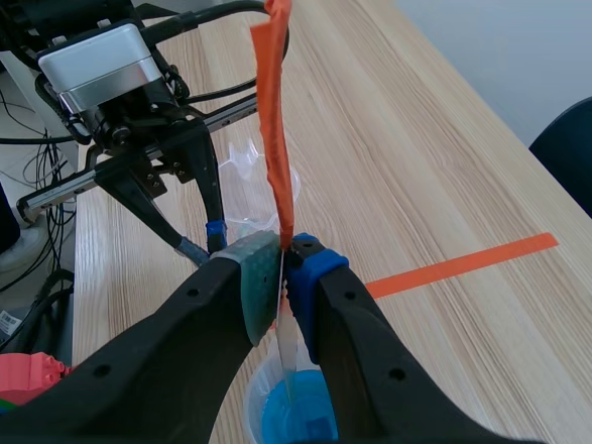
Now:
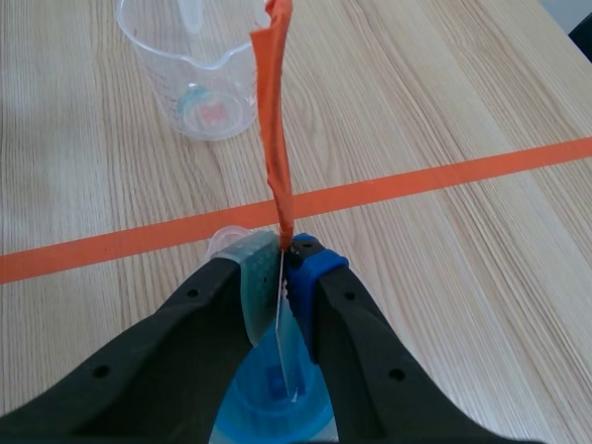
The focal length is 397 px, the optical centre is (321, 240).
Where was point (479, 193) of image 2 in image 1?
[457, 285]
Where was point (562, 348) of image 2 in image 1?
[521, 403]
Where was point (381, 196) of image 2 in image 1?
[383, 292]
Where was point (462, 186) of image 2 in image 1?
[443, 280]
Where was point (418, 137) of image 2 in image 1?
[409, 244]
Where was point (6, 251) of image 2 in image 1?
hidden
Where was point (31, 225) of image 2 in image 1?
hidden
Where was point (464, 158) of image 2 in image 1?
[445, 258]
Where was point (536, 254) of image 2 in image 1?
[500, 331]
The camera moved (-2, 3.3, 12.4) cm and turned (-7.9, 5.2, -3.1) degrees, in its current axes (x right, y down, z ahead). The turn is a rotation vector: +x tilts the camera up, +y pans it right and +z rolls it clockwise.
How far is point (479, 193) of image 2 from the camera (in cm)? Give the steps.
In image 1: (457, 285)
Lens distortion: small
Without the rotation = (457, 285) rotated by (7.9, -5.2, 3.1) degrees = (416, 236)
Disparity in x = 416 - 479 = -63 px
Pixels from centre = 416 - 321 = 95 px
Depth = (focal length * move right - pixels from centre * move ahead) / disparity = (397 * (-2) - 95 * 12.4) / (-63) = (-794 - 1178) / (-63) = -1972 / (-63) = 31.3 cm
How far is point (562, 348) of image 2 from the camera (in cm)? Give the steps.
In image 1: (521, 403)
Lens distortion: small
Without the rotation = (521, 403) rotated by (7.9, -5.2, 3.1) degrees = (463, 346)
Disparity in x = 463 - 562 = -99 px
Pixels from centre = 463 - 321 = 142 px
Depth = (focal length * move right - pixels from centre * move ahead) / disparity = (397 * (-2) - 142 * 12.4) / (-99) = (-794 - 1760.8) / (-99) = -2554.8 / (-99) = 25.8 cm
